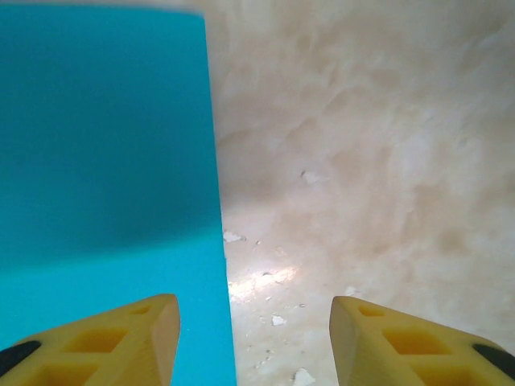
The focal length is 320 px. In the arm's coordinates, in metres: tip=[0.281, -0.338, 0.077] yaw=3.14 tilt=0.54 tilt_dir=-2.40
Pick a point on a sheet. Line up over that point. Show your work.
Sheet: at (105, 161)
Going straight down, the gripper lands at: (202, 256)
Offset right in the image ≈ -0.040 m
Offset up in the image ≈ 0.044 m
Image right, in the arm's axes = (cos(yaw), sin(yaw)) = (cos(3.14), sin(3.14)) = (-1.000, 0.002)
Image up, in the arm's axes = (-sin(yaw), cos(yaw)) = (-0.002, -1.000)
Move = offset right * image right + offset up * image up = -0.040 * (-1.000, 0.002) + 0.044 * (-0.002, -1.000) = (0.040, -0.044) m
New position = tip + move = (0.281, -0.338) + (0.040, -0.044) = (0.321, -0.382) m
Distance to move = sqrt(0.040^2 + (-0.044)^2) = 0.059 m
Already lined up (within 0.02 m)? 0.059 >= 0.02, so no
